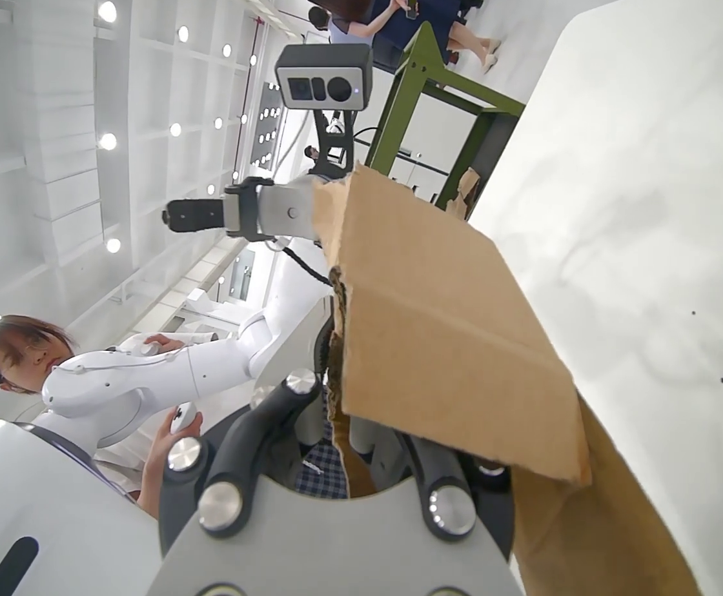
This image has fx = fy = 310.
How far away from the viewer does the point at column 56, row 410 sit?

38.3 centimetres

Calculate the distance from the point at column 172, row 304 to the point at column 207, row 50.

406.7 centimetres

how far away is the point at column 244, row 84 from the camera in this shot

556.0 centimetres

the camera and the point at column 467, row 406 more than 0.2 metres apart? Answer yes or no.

no

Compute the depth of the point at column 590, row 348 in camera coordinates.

26.3 centimetres

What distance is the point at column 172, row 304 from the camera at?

508.5 centimetres

